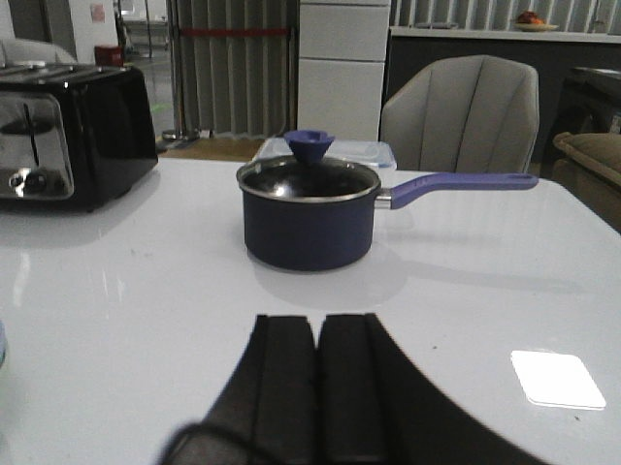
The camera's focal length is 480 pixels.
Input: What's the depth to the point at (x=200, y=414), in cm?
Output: about 35.1 cm
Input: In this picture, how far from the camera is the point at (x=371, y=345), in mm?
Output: about 103 mm
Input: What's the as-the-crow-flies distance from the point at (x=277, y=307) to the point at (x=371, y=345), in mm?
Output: about 384 mm
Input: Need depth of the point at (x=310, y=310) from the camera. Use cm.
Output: about 47.6 cm
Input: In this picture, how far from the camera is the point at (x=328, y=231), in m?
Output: about 0.522 m
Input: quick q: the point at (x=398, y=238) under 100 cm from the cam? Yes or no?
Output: yes
